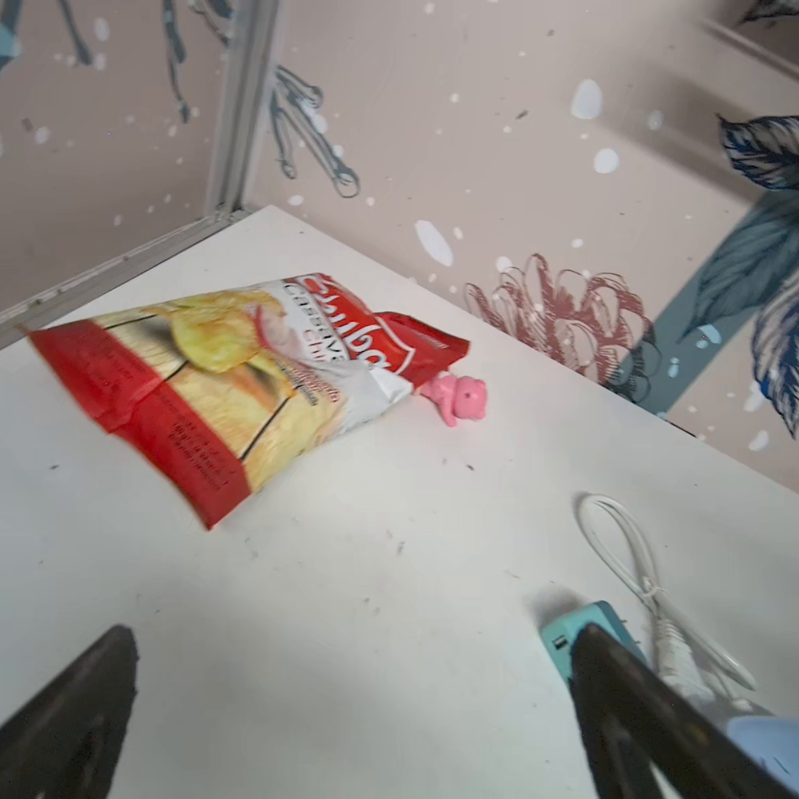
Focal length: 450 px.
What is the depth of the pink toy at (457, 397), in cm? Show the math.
Physical span ~ 4.2 cm
Edge pixels: (441, 412), (477, 379)
Apparent span = sqrt((477 - 441)**2 + (412 - 379)**2) = 49 px
Distance from the camera = focal length * physical span / apparent span = 450 * 4.2 / 49 = 38.6 cm
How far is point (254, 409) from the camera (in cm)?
25.5
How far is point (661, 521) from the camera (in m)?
0.419
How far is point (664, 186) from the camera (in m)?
0.481
